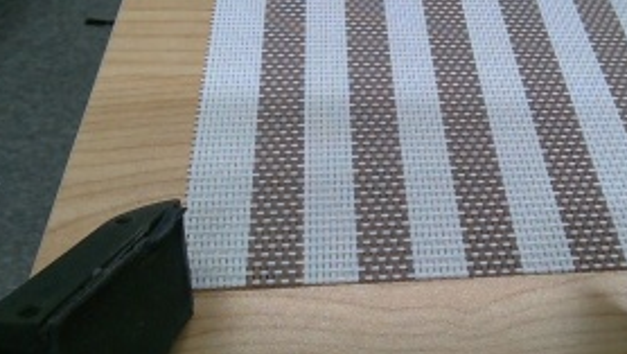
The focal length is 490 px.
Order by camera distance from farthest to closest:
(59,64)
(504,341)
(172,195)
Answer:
1. (59,64)
2. (172,195)
3. (504,341)

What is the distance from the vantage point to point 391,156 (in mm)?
114

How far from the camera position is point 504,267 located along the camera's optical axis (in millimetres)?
98

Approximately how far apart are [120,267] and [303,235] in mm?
44

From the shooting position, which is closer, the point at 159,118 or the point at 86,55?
the point at 159,118

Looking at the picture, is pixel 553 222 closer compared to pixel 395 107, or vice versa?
pixel 553 222

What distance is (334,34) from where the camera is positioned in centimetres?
13.7

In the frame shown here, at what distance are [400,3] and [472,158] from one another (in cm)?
5.6

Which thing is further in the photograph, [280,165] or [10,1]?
[10,1]

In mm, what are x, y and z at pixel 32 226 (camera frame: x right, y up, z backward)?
(-458, -83, -865)

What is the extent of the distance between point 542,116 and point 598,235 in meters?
0.03

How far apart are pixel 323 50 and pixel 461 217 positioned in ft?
0.20

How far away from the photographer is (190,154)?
4.72 inches

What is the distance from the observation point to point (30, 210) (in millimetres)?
881

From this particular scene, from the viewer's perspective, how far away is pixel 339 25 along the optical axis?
0.14 meters

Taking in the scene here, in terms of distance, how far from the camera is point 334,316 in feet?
0.32

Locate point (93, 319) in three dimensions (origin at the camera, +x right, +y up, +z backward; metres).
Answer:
(-0.027, -0.018, -0.064)

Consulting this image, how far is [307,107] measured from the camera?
12.4 cm

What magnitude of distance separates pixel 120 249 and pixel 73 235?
45mm

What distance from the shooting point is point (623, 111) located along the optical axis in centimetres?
11.6

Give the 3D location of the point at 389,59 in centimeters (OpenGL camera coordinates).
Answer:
(2.1, 3.1, -13.1)

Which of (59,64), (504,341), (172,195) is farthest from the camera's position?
(59,64)
